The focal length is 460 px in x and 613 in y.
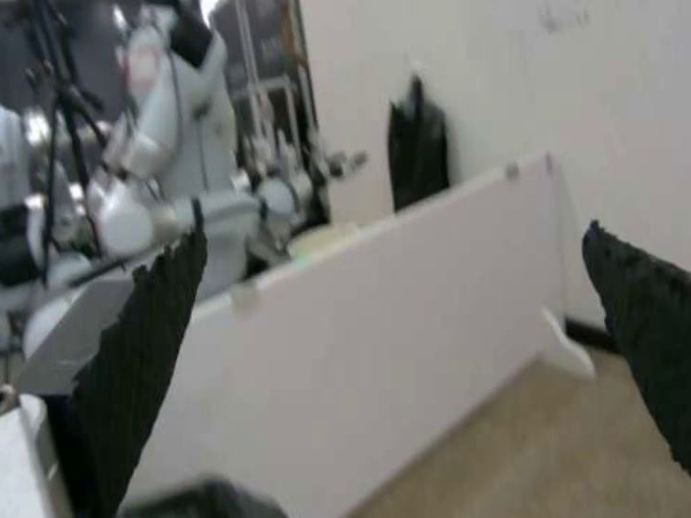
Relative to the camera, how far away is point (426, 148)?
1.486 metres

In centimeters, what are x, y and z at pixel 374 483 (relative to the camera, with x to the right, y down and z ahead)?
(6.2, 34.5, 93.5)

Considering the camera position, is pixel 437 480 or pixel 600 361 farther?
pixel 600 361

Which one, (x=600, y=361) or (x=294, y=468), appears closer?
(x=294, y=468)

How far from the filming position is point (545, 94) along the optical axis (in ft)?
3.805

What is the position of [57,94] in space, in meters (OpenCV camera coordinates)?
(-1.149, -0.494, 1.832)

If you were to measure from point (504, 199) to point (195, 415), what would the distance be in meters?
0.765

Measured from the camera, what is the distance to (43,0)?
1.740m

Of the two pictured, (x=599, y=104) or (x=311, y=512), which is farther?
(x=599, y=104)

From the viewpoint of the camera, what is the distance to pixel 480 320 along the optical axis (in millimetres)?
1064

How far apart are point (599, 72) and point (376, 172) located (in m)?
0.931

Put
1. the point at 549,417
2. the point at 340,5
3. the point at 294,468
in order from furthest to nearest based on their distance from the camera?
the point at 340,5, the point at 549,417, the point at 294,468

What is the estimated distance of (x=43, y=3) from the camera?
1.744 metres

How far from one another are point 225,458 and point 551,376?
808 mm

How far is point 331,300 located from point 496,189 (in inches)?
18.59

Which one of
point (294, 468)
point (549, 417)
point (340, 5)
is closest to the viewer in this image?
point (294, 468)

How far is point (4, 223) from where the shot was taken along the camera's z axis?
2.173m

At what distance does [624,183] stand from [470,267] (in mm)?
394

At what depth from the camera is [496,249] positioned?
1075 mm

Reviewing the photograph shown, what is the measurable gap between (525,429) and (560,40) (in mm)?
708

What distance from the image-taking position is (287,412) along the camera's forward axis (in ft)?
2.678

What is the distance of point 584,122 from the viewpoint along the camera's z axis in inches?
42.79

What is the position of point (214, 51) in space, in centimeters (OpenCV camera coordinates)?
(-30.0, -36.0, 104.8)
